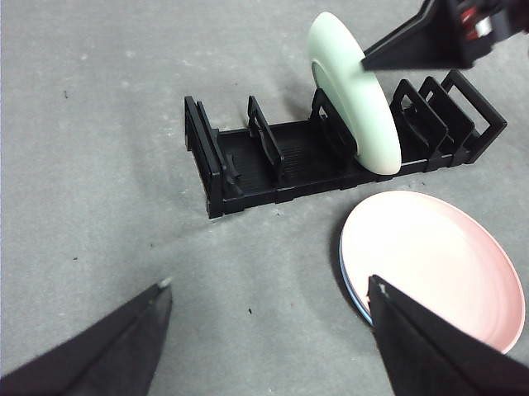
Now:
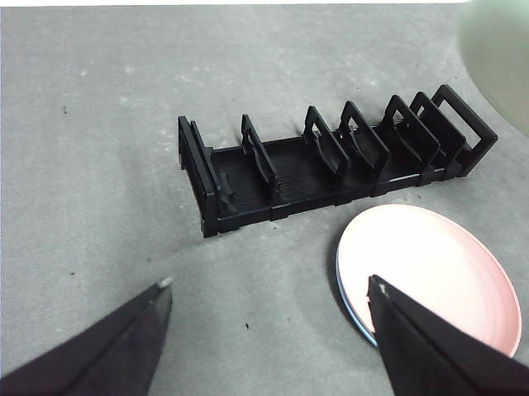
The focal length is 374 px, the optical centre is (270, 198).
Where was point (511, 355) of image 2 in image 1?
[514, 341]
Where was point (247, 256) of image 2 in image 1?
[250, 242]
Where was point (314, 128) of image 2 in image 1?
[321, 111]
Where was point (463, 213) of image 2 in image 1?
[468, 200]
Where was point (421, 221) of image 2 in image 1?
[425, 208]
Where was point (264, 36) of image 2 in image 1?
[268, 20]
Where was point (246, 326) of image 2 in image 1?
[249, 311]
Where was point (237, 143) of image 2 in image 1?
[243, 126]
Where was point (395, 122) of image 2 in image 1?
[403, 107]
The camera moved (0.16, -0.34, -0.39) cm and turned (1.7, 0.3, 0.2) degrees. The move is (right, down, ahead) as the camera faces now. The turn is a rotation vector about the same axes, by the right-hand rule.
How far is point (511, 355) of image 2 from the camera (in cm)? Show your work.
In image 1: (514, 341)
Lens distortion: small
Corrected for the turn = (514, 341) rotated by (-1.7, -0.3, -0.2) degrees = (515, 352)
Shift in x = 515 − 511 = 4 px, too small to triangulate
Estimated depth ≈ 37.2 cm
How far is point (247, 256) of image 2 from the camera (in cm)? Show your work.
In image 1: (250, 242)
Lens distortion: small
Corrected for the turn = (250, 242) rotated by (-1.7, -0.3, -0.2) degrees = (248, 253)
Shift in y = 253 − 256 = -3 px, too small to triangulate
Estimated depth ≈ 41.9 cm
